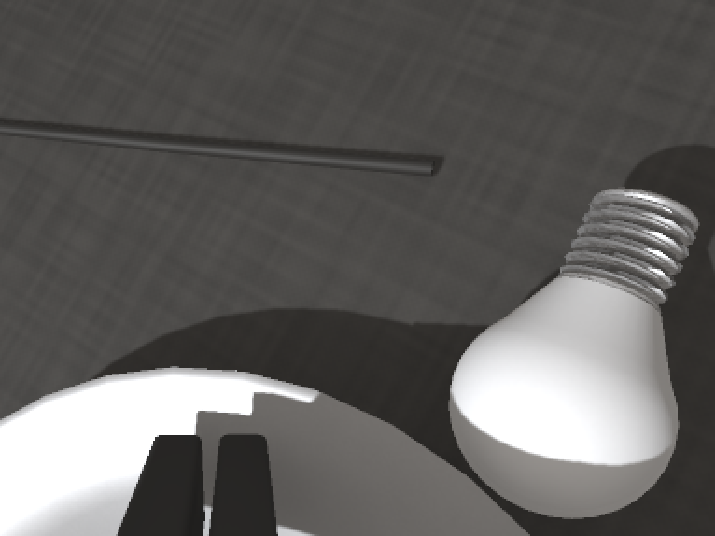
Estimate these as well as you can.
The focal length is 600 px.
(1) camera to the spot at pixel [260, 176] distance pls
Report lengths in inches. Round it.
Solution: 6 inches
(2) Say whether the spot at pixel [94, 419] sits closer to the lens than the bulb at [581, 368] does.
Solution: no
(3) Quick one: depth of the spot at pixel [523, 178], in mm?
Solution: 132 millimeters
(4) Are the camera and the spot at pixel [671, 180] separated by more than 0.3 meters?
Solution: no
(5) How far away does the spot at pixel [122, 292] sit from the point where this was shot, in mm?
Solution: 139 millimeters
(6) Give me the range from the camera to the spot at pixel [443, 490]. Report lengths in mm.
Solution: 99 millimeters
